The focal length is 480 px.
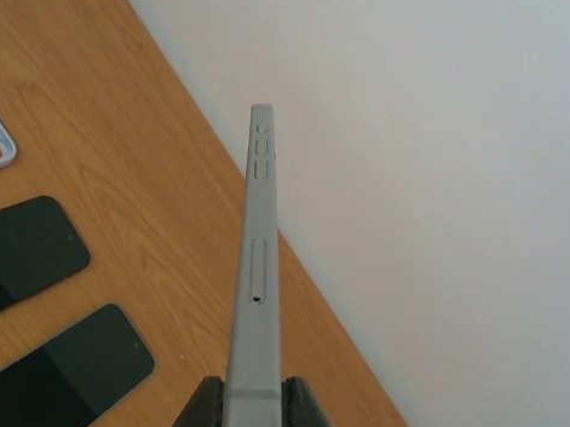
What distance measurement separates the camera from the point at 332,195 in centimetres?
56.4

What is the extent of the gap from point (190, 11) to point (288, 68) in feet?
0.460

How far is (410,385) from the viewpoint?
0.618 metres

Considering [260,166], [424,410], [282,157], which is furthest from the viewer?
[424,410]

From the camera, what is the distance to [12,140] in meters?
0.393

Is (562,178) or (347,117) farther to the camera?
(347,117)

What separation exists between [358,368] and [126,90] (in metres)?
0.438

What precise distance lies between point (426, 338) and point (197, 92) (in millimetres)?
413

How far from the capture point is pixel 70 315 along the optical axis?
36.7 cm

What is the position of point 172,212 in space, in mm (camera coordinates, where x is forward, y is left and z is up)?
(490, 118, 1)

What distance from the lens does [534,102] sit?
0.438 meters

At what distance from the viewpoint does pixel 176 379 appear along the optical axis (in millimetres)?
411

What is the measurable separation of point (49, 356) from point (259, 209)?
299 millimetres

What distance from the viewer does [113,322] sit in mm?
382

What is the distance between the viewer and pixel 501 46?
1.420ft

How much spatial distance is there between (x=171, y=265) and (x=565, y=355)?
0.423 meters

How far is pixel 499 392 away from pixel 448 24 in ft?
1.355

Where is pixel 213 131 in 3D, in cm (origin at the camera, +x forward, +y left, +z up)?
(59.2, 9.0, 10.2)

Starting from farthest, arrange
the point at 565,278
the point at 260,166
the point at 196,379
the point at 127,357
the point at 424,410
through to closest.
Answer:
1. the point at 424,410
2. the point at 565,278
3. the point at 196,379
4. the point at 127,357
5. the point at 260,166

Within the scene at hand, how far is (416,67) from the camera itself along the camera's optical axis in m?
0.470

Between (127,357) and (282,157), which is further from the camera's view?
(282,157)

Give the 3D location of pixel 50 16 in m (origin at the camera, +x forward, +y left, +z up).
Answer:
(0.479, 0.244, 0.205)
